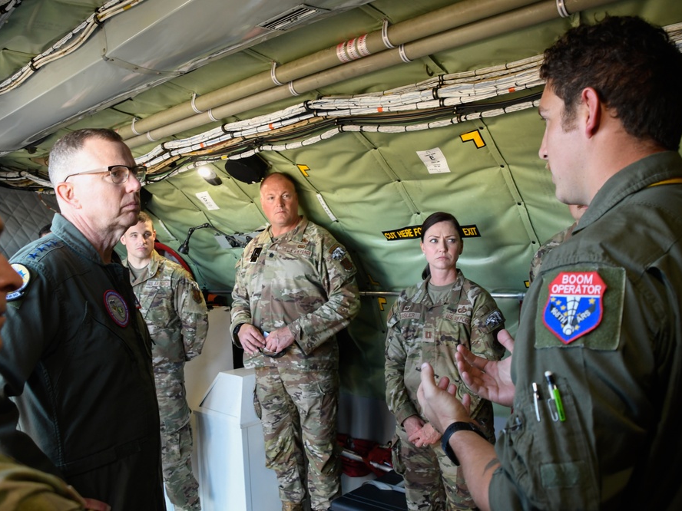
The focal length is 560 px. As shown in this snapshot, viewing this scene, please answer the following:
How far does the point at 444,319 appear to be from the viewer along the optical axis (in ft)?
10.2

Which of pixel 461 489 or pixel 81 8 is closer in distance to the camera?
pixel 81 8

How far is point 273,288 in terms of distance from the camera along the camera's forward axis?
3922 millimetres

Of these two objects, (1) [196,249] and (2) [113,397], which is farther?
(1) [196,249]

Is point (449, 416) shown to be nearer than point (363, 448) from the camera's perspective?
Yes

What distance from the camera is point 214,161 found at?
4137 mm

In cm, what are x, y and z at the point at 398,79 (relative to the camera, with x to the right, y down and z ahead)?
(29, -90, 287)

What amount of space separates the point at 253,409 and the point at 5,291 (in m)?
3.20

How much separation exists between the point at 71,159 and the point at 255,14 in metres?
0.85

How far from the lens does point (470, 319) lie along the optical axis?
3.04 m

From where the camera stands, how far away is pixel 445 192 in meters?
3.41

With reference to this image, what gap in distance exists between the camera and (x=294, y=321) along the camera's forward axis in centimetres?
372

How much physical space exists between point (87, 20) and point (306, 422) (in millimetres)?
2629

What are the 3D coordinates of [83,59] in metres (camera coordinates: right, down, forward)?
(-1.19, -0.90, 2.59)

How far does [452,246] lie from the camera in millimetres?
3179

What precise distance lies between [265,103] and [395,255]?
1454 mm

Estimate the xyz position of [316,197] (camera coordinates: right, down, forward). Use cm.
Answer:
(-18, -42, 411)

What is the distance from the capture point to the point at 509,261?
11.5 ft

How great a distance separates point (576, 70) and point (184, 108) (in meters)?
2.77

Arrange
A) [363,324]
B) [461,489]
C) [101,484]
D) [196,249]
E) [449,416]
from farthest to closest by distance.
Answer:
1. [196,249]
2. [363,324]
3. [461,489]
4. [101,484]
5. [449,416]

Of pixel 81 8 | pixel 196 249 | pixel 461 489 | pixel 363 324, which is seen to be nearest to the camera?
pixel 81 8

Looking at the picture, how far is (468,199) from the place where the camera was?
334 cm

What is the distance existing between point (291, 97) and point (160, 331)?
1969mm
